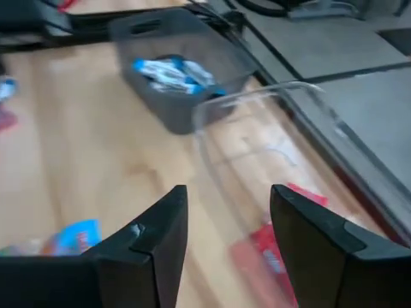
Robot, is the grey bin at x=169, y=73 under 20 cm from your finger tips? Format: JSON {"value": false}
